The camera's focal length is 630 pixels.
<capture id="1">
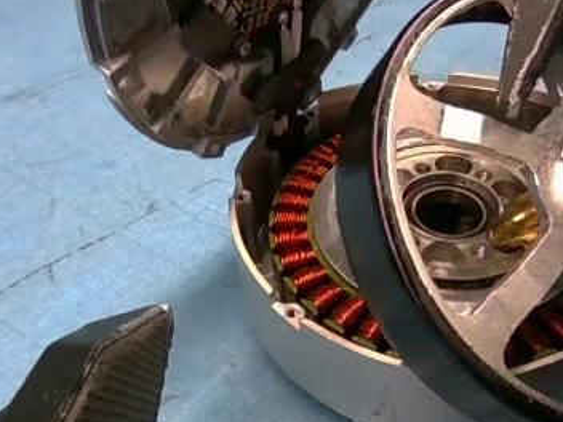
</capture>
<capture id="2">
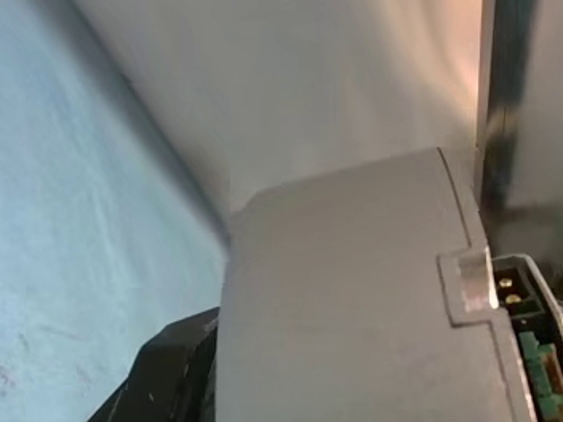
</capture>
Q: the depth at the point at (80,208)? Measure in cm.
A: 34.3
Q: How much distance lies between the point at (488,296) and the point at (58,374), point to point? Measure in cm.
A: 20.5
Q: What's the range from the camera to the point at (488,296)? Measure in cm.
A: 6.6
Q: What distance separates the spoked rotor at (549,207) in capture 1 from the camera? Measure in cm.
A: 9.9
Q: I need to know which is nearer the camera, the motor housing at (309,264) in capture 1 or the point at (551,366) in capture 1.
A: point at (551,366) in capture 1
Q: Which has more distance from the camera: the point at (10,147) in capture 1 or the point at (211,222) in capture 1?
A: point at (10,147) in capture 1
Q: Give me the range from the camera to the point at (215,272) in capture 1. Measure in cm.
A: 15.7
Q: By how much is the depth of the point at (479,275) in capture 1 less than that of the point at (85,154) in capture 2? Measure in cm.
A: 28.9
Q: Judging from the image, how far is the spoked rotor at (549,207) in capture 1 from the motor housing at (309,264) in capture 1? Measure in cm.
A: 4.7
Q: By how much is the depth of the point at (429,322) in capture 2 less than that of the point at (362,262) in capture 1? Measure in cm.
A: 3.1
